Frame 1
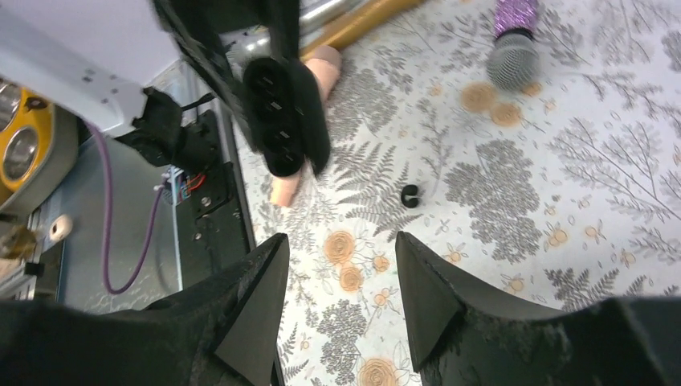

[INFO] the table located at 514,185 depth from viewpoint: 13.8 inches
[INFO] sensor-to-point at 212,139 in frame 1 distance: 22.9 inches
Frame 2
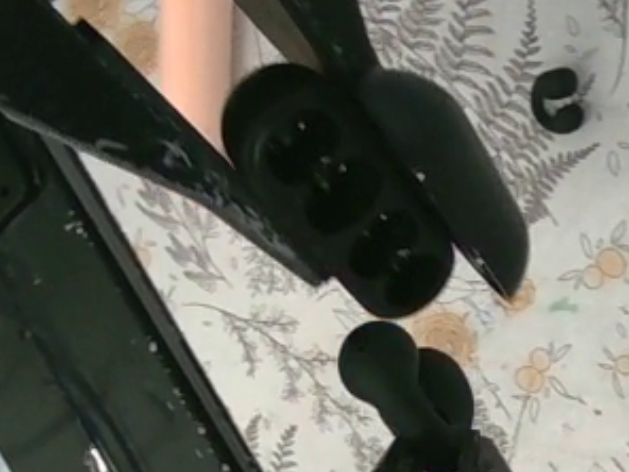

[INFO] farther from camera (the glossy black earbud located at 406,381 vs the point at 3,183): The point at 3,183
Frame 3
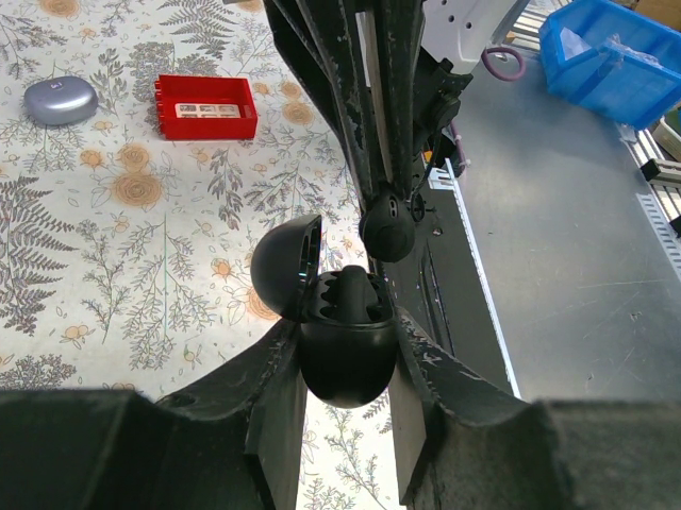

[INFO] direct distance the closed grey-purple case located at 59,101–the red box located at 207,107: 5.8 inches
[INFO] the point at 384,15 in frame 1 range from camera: 19.3 inches
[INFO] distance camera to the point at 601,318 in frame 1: 1.4 inches
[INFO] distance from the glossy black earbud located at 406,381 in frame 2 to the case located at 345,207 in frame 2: 2.1 inches
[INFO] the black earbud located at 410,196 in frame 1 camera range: 15.5 inches
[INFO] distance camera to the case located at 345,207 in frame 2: 7.1 inches
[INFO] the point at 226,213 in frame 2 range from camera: 6.9 inches
